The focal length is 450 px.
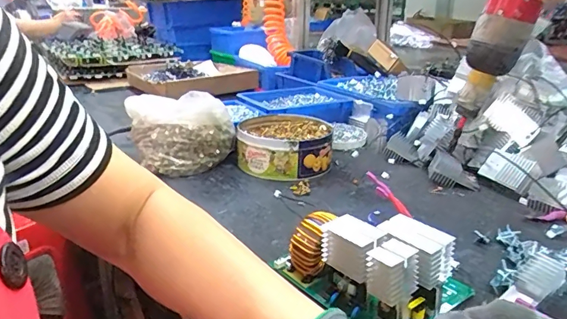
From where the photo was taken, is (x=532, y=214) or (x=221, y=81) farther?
(x=221, y=81)

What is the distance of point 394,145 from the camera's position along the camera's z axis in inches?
29.64

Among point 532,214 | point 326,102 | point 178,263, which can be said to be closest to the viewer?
point 178,263

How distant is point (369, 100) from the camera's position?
2.844 ft

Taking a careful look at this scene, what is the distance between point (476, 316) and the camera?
0.215m

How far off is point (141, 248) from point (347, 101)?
0.635m

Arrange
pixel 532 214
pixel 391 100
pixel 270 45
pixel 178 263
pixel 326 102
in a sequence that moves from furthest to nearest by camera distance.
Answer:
pixel 270 45 > pixel 326 102 > pixel 391 100 > pixel 532 214 > pixel 178 263

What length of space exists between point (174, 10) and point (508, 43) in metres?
1.383

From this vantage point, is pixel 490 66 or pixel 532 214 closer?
pixel 490 66

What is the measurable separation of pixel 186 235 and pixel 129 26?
1.663 metres

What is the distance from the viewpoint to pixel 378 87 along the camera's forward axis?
0.916 meters

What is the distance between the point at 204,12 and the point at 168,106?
97.9cm

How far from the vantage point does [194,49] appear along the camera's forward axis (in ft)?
5.054

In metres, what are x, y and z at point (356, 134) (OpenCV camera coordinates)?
(0.134, -0.047, 0.824)

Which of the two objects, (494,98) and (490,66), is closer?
(490,66)

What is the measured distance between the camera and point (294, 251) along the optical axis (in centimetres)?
42.0

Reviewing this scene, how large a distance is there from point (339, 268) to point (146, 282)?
0.510ft

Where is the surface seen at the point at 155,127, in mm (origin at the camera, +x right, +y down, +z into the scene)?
(-193, -48, 672)

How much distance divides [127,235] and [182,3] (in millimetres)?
1325

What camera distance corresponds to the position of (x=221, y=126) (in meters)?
0.679

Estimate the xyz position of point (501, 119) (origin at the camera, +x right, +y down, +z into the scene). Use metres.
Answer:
(0.353, -0.065, 0.720)

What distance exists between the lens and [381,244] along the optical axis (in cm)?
35.4

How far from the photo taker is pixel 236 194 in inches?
23.94
